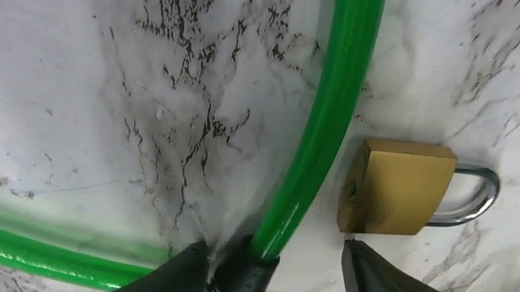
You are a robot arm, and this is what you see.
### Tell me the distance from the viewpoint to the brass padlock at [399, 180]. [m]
Roughly 0.121 m from the viewpoint.

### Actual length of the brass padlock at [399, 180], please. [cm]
Around 5.8 cm long.

